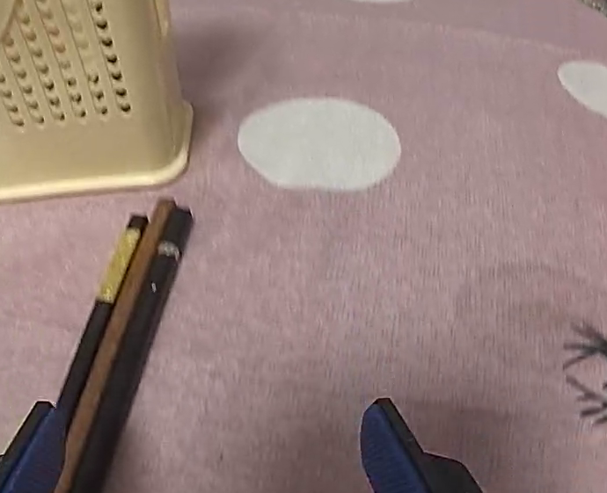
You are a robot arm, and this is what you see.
Report the depth value at the spot at (218, 52). In inches, please. -> Roughly 11.5 in from the viewpoint.
What depth does the camera see the spot at (202, 99) at (inches)? -> Close to 10.2 in.
How far off is the spot at (179, 341) from whoever took this picture (inches)? -> It's roughly 6.5 in from the lens.
From the camera, how far is the spot at (12, 380) (inches)? -> It's roughly 6.0 in from the lens.
Give me the range from the camera to the spot at (152, 5). In inches, please. -> About 6.7 in from the camera.
Need the closer of the spot at (101, 38) and the spot at (418, 109) to the camera. -> The spot at (101, 38) is closer.
